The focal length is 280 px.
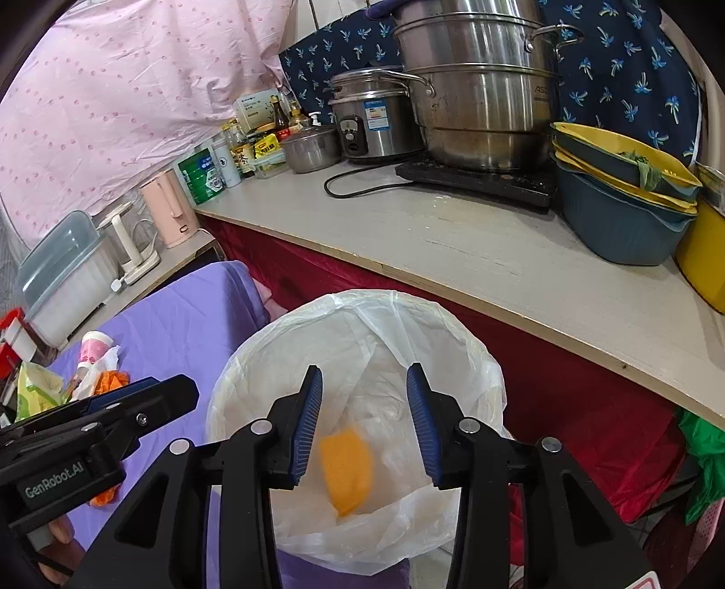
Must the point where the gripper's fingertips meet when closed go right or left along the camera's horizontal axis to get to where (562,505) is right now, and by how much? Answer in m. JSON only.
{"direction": "right", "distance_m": 0.048}

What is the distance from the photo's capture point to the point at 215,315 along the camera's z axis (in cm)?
38.1

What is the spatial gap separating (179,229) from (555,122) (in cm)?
99.6

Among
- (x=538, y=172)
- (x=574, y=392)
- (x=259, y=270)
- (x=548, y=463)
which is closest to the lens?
(x=548, y=463)

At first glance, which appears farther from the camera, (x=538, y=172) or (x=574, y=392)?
(x=538, y=172)

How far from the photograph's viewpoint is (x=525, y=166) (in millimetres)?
357

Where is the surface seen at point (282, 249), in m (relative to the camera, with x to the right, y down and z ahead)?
(-0.202, -0.134, 0.662)

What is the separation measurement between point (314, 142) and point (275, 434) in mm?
781

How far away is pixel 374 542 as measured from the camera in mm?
121

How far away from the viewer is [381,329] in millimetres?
315

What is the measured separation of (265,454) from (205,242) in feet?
2.566

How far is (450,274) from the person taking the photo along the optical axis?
28.4 cm

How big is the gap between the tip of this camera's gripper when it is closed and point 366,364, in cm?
22.8

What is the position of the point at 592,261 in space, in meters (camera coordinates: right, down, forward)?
(0.276, -0.052, 0.253)

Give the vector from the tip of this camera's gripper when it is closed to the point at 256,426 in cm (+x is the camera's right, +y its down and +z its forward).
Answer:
(-3.4, 0.1, -5.3)

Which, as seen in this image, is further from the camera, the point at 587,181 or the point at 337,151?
the point at 337,151

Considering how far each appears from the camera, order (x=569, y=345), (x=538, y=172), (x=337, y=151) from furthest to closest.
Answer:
(x=337, y=151) > (x=538, y=172) > (x=569, y=345)

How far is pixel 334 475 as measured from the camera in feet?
0.974

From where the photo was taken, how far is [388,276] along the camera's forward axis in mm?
326

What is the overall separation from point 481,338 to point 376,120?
544 mm

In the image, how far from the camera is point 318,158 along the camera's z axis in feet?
2.334

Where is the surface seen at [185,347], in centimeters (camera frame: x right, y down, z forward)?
(-25.5, 6.1, 33.8)

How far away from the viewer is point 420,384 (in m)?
0.105

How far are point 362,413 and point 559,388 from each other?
11.16 inches

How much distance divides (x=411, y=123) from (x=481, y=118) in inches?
12.37

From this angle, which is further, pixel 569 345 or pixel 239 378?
pixel 239 378

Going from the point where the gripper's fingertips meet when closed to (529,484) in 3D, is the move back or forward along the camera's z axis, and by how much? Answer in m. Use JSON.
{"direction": "back", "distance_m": 0.069}
